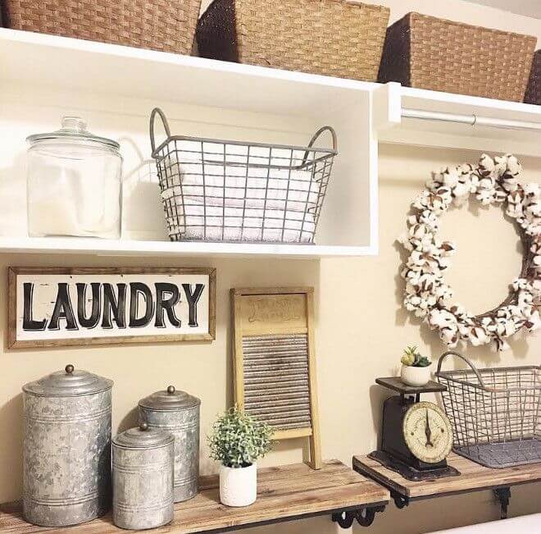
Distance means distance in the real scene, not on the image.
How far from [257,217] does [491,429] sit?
97cm

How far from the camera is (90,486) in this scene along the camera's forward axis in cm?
128

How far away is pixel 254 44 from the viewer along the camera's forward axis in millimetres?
1336

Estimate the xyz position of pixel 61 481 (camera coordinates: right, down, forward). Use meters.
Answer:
(-0.43, 0.44, 1.25)

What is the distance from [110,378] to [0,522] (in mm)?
378

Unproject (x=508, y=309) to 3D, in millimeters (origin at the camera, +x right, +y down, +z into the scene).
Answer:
(734, 131, 1865)

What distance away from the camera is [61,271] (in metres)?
1.42

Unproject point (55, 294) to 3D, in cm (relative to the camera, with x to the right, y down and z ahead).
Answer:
(-50, 7, 142)

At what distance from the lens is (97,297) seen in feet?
4.78

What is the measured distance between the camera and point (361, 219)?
145 centimetres

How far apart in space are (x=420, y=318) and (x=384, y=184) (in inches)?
16.5

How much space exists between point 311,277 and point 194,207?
20.5 inches

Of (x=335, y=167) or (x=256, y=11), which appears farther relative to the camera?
(x=335, y=167)

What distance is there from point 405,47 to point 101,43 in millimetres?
757

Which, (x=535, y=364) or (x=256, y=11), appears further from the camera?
(x=535, y=364)

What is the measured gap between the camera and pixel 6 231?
136 centimetres

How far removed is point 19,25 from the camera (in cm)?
117

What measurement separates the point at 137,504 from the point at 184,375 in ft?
1.24

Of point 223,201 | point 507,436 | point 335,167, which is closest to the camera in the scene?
point 223,201

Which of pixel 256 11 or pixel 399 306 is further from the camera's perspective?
pixel 399 306

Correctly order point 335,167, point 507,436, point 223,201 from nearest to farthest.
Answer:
point 223,201 → point 335,167 → point 507,436

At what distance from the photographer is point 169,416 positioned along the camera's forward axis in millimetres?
1378

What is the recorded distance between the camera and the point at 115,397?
4.86ft
